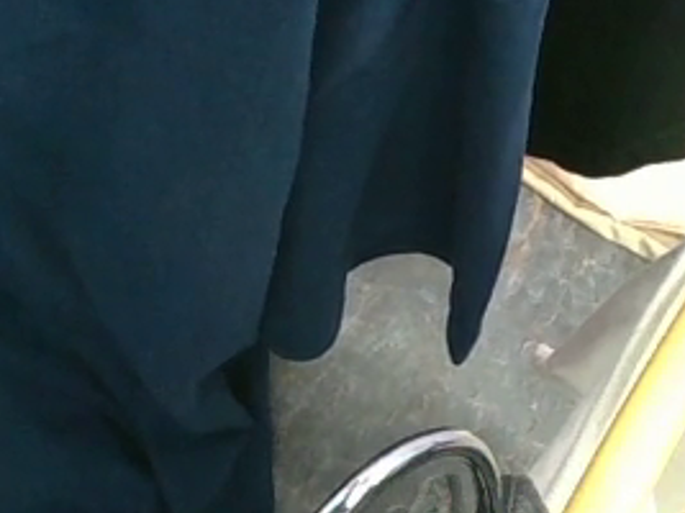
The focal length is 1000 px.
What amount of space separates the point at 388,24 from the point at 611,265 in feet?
1.41

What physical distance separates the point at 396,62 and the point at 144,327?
6.98 inches

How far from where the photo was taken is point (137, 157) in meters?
0.38

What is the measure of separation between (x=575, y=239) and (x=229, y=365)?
0.964ft

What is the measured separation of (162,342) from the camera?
0.44 m

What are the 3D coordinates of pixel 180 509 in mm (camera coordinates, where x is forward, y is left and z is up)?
(538, 85, -134)

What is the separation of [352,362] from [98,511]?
0.17 metres

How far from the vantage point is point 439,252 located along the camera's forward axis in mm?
419

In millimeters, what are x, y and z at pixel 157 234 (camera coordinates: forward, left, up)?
(399, 69, 7)

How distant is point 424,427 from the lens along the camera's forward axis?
61.7 centimetres

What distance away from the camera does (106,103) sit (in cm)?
37.2

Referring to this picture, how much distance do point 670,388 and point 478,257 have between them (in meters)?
0.22

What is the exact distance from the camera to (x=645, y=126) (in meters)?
0.45

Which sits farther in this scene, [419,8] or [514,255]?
[514,255]

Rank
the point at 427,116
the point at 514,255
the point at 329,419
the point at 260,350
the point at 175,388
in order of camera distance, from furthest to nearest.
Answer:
the point at 514,255 > the point at 329,419 > the point at 260,350 > the point at 175,388 > the point at 427,116

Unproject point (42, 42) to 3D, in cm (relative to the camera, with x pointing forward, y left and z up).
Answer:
(36.1, 9.8, 7.0)

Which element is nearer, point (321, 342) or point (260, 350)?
point (321, 342)

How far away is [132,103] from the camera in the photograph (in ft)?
1.19

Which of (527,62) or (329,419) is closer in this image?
(527,62)

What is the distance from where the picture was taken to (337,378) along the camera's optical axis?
625 millimetres

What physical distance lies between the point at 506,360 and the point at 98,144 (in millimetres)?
342

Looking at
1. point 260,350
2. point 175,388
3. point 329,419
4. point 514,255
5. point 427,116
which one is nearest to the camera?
point 427,116

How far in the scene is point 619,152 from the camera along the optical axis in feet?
1.52
